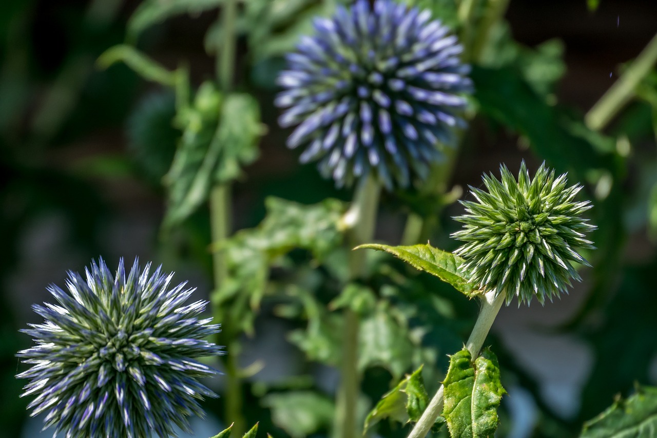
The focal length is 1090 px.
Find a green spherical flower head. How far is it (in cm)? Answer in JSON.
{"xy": [524, 234], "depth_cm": 24.2}
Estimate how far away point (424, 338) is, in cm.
34.9
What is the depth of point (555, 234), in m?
0.241
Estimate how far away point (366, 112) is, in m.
0.363
